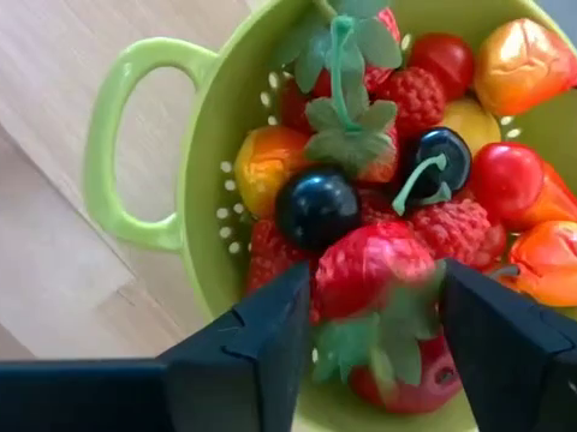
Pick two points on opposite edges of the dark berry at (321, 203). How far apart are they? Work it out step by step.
Actual size ≈ 2.4 cm
Endpoints: (280, 231), (351, 184)
Apparent size = √((351 − 280)² + (231 − 184)²) = 85 px
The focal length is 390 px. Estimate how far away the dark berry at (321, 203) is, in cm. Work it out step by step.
Distance from the camera = focal length × actual size / apparent size = 390 × 2.4 / 85 = 11.0 cm
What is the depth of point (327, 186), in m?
0.110
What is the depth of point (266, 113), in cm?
13.0
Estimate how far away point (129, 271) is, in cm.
28.8
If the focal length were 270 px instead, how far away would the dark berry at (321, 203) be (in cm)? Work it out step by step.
Distance from the camera = focal length × actual size / apparent size = 270 × 2.4 / 85 = 7.6 cm
